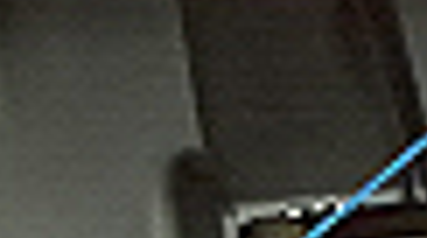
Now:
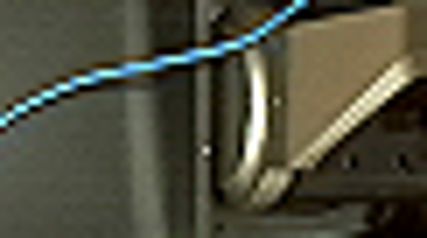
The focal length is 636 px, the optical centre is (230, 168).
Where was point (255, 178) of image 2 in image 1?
out of view
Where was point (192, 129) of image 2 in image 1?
out of view
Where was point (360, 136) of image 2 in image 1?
out of view
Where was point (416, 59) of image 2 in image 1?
out of view
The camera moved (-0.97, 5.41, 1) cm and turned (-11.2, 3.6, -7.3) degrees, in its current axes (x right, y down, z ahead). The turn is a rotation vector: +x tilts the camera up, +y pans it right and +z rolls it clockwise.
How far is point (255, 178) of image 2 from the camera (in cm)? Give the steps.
Match in image 1: out of view, so can't triangulate
Depth by eye ≈ 34.7 cm
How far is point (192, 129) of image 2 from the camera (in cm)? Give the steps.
Match in image 1: out of view, so can't triangulate
Depth by eye ≈ 37.7 cm
